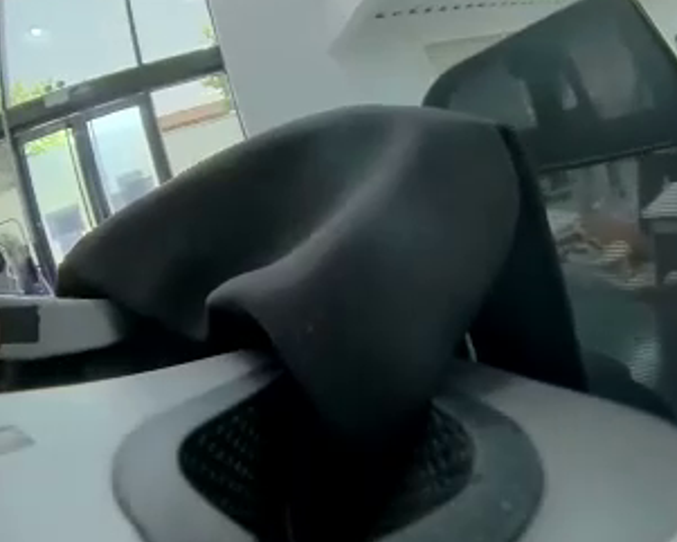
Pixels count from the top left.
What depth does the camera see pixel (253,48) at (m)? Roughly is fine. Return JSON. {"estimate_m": 3.2}
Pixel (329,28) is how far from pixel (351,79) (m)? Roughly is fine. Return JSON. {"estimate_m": 0.7}
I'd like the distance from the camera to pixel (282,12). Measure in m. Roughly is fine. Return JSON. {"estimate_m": 3.1}
